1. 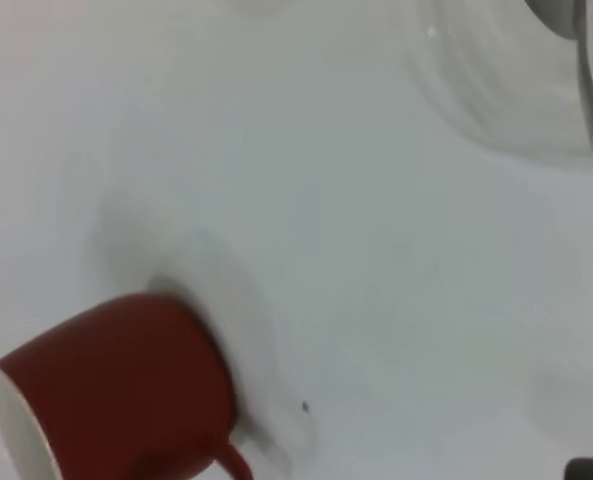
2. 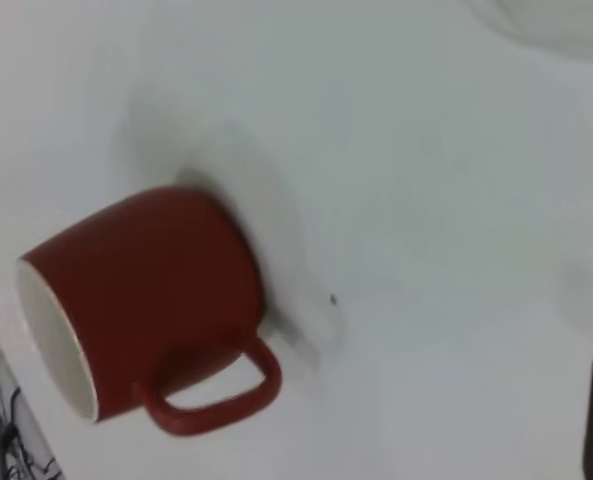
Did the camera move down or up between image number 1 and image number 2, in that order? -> down
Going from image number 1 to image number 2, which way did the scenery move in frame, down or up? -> up
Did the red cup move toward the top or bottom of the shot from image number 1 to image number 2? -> top
